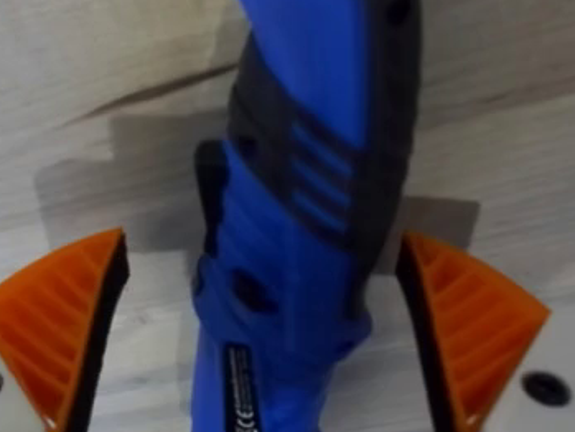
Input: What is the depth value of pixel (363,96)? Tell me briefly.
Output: 14.0 centimetres.
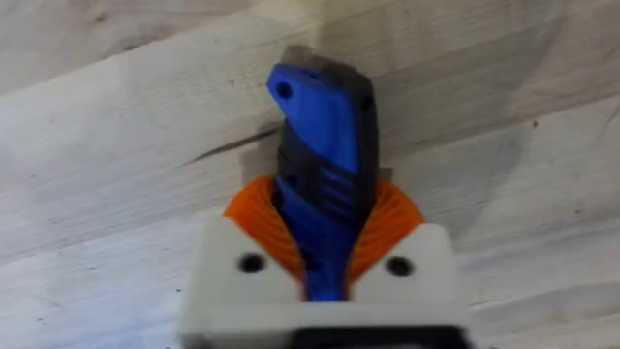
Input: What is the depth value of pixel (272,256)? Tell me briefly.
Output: 11.9 centimetres.
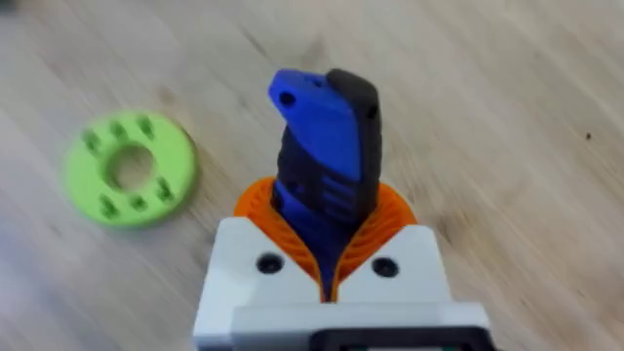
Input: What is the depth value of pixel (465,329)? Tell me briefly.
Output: 9.1 centimetres.
